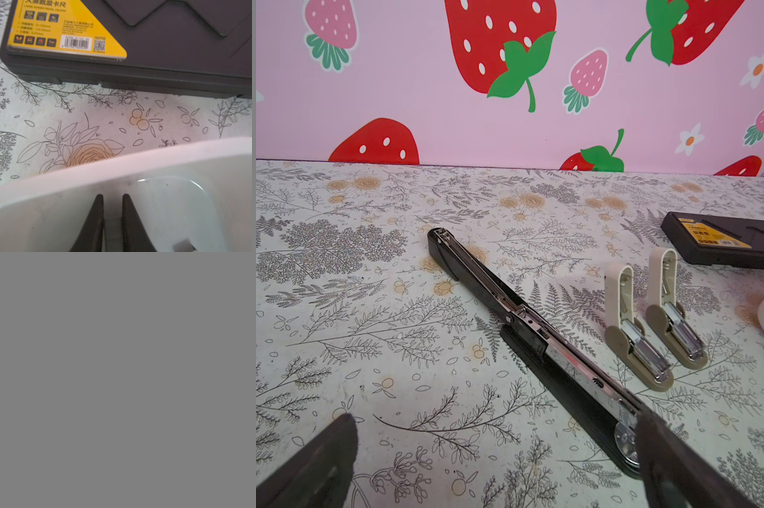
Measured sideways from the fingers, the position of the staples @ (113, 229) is 1 mm to the right.
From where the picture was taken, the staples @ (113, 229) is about 91 mm away.
